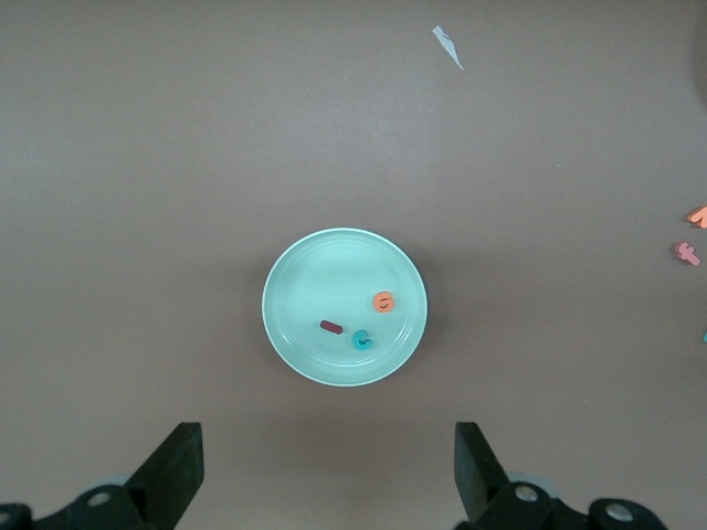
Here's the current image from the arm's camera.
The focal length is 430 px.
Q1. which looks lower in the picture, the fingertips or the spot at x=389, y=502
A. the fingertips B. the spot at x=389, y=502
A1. B. the spot at x=389, y=502

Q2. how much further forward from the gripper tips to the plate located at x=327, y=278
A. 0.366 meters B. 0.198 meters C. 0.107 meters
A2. A. 0.366 meters

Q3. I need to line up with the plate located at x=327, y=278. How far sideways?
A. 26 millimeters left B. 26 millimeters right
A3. A. 26 millimeters left

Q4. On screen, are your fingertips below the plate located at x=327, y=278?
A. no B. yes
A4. B. yes

